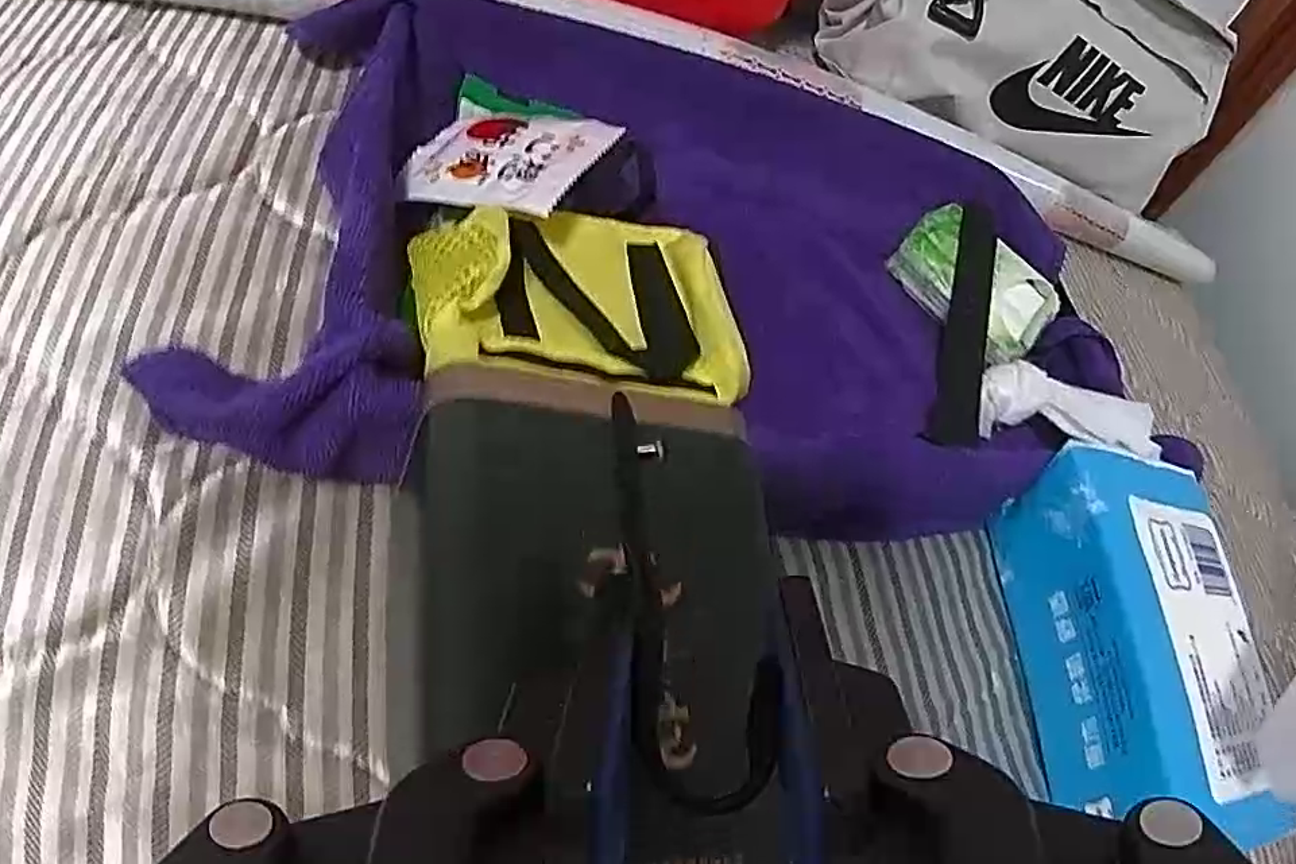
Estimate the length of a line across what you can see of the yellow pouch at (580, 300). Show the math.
Physical size: about 9.9 cm
Edges: (412, 282), (732, 317)
Size in the image = sqrt((732 - 412)^2 + (317 - 282)^2) = 322 px
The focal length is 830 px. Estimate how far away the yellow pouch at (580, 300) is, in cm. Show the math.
Depth = focal length * physical size / size in the image = 830 * 9.9 / 322 = 25.5 cm
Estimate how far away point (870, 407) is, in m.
0.314
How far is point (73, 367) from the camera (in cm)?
18.5
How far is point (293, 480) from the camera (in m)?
0.203
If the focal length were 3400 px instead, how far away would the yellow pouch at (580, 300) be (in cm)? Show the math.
Depth = focal length * physical size / size in the image = 3400 * 9.9 / 322 = 104.5 cm
